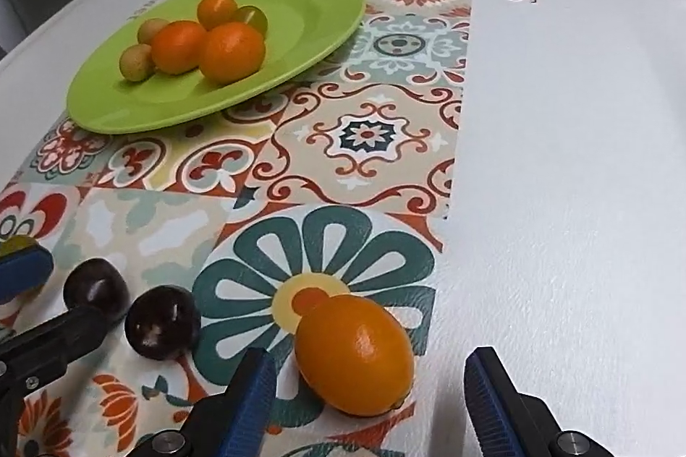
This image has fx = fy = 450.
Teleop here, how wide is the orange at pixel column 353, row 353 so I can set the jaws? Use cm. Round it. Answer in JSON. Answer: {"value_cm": 4}
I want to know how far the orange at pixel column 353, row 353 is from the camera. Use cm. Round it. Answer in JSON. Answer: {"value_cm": 12}
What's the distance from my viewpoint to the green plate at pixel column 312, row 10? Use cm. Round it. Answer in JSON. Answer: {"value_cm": 28}
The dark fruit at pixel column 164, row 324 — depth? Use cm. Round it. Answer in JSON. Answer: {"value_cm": 13}
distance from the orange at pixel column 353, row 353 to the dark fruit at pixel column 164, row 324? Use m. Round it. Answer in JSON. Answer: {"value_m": 0.07}
